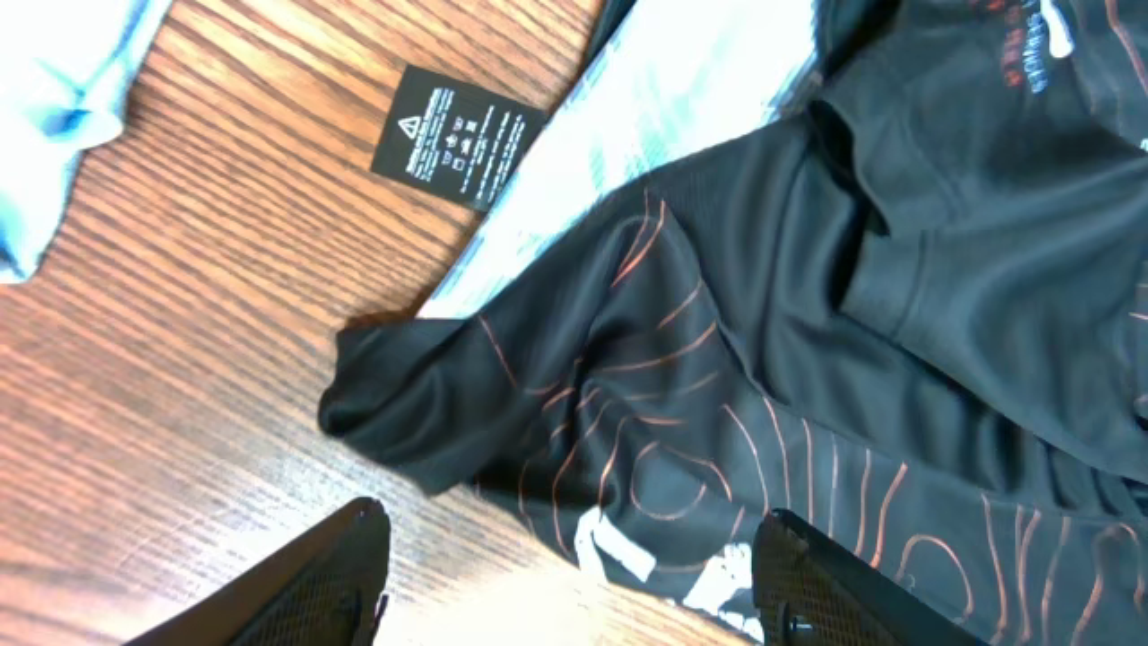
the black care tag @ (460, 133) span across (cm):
3.6
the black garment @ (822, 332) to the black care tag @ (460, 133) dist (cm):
12.0
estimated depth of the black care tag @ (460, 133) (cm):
15.5
